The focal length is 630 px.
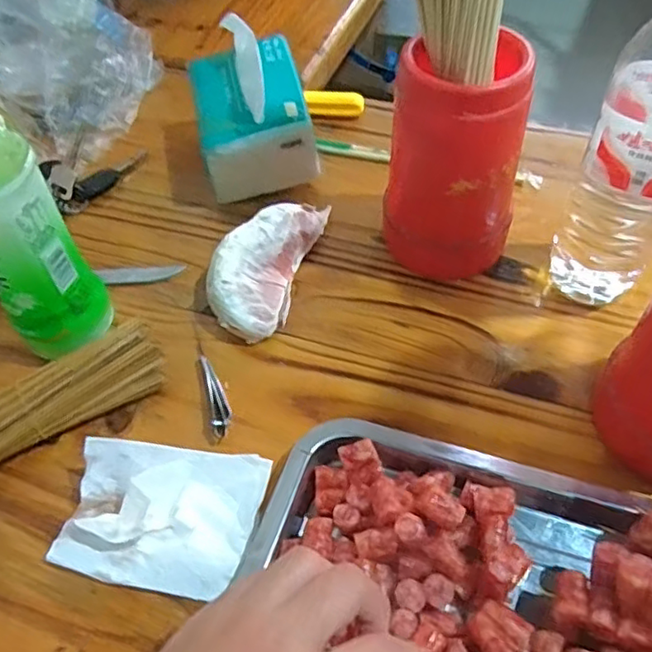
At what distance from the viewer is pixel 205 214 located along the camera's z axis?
1.757 feet

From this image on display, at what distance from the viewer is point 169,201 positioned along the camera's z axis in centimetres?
54.9

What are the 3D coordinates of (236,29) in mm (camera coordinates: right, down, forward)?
(-72, -239, 512)

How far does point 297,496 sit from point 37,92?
1.391 feet

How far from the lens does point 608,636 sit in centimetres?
28.6

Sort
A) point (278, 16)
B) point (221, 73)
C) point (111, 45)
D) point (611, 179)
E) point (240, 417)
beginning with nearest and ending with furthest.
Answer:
point (611, 179) < point (240, 417) < point (221, 73) < point (111, 45) < point (278, 16)

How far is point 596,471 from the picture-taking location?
373 mm

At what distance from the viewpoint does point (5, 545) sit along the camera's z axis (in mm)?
368

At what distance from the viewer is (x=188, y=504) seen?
14.44 inches

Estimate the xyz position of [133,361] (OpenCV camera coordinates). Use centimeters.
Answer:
(-12.6, 2.3, 40.8)

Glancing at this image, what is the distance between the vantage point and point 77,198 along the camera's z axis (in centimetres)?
54.7

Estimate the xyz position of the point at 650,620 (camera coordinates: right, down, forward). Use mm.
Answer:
(147, 133, 281)

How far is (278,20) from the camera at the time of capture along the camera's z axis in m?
0.727

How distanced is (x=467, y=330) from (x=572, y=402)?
3.36 inches

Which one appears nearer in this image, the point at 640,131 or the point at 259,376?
the point at 640,131

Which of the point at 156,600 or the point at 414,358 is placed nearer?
the point at 156,600

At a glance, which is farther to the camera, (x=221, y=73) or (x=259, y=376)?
(x=221, y=73)

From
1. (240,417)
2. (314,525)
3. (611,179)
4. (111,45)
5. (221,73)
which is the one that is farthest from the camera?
(111,45)

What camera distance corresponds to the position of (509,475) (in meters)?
0.363

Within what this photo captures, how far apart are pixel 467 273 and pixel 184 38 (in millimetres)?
441

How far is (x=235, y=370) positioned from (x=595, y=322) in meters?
0.254

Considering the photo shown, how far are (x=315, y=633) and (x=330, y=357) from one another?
0.223 metres

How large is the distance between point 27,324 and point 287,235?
194mm
